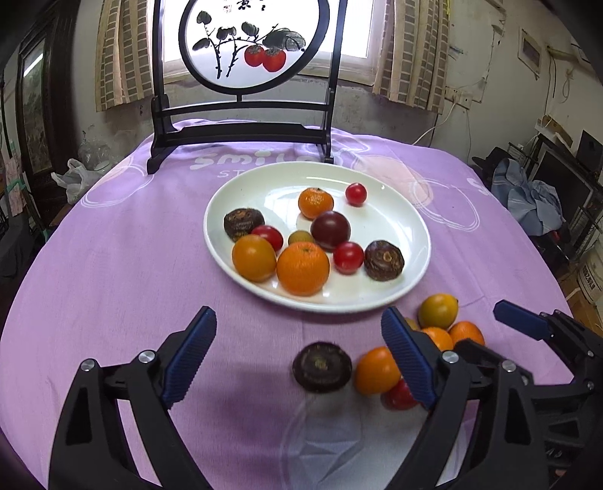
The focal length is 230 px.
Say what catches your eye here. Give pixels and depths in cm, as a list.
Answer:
- brown wrinkled fruit (322, 366): 14.9 cm
- tabletop (113, 263): 20.5 cm
- white plate (226, 203): 27.0 cm
- yellow-orange tomato (253, 258): 18.3 cm
- black-framed painted screen (241, 124): 39.8 cm
- dark purple fruit (331, 230): 22.5 cm

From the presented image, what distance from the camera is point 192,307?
0.621 feet

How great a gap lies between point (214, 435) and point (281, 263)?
5.80 inches

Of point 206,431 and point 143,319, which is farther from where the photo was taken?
point 143,319

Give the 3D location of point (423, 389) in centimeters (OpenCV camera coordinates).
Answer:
(4.5, 5.1, 6.3)

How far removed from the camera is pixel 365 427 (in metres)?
0.13

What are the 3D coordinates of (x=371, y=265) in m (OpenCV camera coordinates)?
(0.070, 0.016, 0.213)

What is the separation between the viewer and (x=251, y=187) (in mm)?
304

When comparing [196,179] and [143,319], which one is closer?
[143,319]

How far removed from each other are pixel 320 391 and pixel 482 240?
1.123ft

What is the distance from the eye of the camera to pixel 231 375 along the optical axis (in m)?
0.15

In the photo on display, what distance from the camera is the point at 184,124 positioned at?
502 millimetres

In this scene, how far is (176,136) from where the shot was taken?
0.40 m

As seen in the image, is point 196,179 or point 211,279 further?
point 196,179

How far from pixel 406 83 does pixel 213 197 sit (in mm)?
843

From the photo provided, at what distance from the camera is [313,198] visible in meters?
0.27

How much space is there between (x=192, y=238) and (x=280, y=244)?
10.8 centimetres

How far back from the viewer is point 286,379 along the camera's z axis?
0.510 ft
